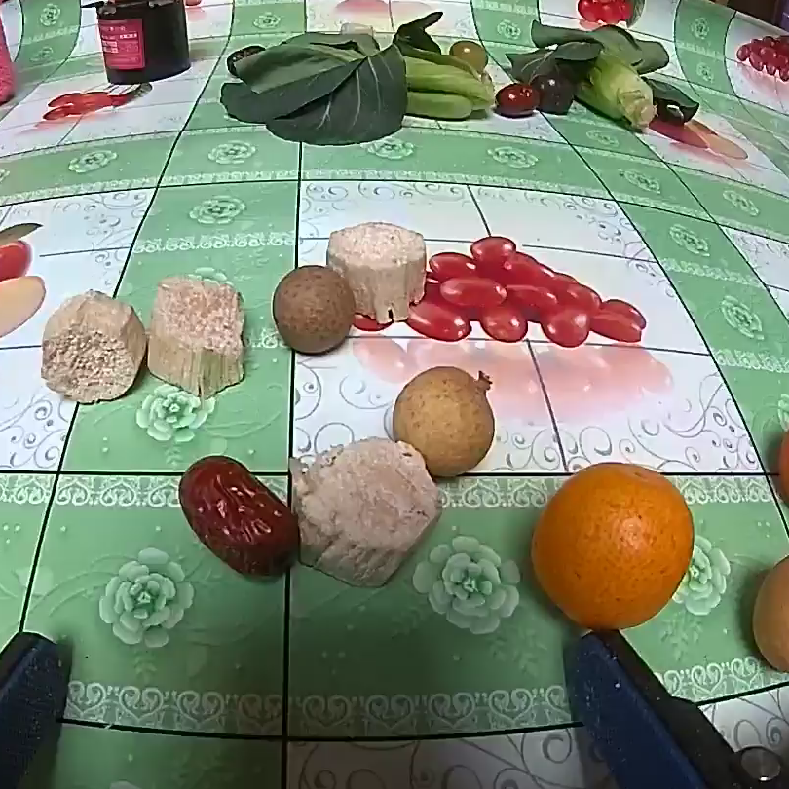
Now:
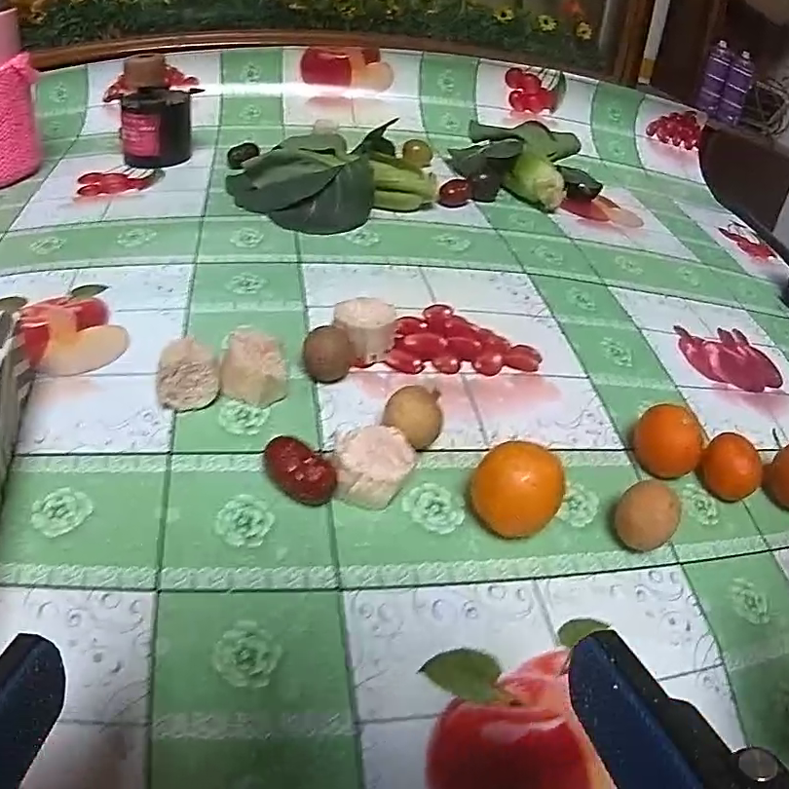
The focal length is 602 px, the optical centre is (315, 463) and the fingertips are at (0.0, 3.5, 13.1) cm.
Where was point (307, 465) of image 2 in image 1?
[240, 515]
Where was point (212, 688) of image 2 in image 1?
out of view
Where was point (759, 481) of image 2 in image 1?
out of view
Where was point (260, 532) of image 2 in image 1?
[168, 621]
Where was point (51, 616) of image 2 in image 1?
out of view
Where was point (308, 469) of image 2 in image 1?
[241, 522]
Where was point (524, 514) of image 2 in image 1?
[626, 594]
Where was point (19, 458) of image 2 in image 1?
out of view
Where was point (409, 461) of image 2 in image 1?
[427, 503]
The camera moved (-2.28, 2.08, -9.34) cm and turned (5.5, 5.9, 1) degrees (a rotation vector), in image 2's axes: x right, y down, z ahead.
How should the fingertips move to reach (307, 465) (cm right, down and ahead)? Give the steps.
Same point in image 1: (240, 515)
Lens distortion: small
Corrected for the turn = (240, 515) rotated by (-5.5, -5.9, -1) degrees = (176, 577)
Shift in x = 176 − 307 = -131 px
Pixels from centre = 176 − 315 = -139 px
Depth = (focal length × move right − pixels from centre × move ahead) / shift = (602 × (-2.28) − (-139) × (-9.34)) / (-131) = (-1372.56 − 1298.26) / (-131) = -2670.82 / (-131) = 20.4 cm
Right of the camera = (x − centre x) × depth / focal length = (307 − 315) × 20.4 / 602 = -0.3 cm
Down from the camera = (y − centre y) × depth / focal length = (465 − 463) × 20.4 / 602 = 0.1 cm
Offset = (right, down, depth) − fingertips = (-0.3, 0.1, 20.4) − (0.0, 3.5, 13.1) = (-0.3, -3.4, 7.3) cm
If I closed now, would that point be between the fingertips? no
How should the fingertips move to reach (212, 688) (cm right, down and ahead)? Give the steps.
Same point in image 1: out of view, so can't triangulate
Depth by eye ≈ 16.4 cm
Right of the camera ≈ -3.0 cm
Down from the camera ≈ 6.5 cm
Offset = (right, down, depth) − fingertips = (-3.0, 6.5, 16.4) − (0.0, 3.5, 13.1) = (-3.0, 3.0, 3.3) cm
If I closed now, would that point be between the fingertips? no
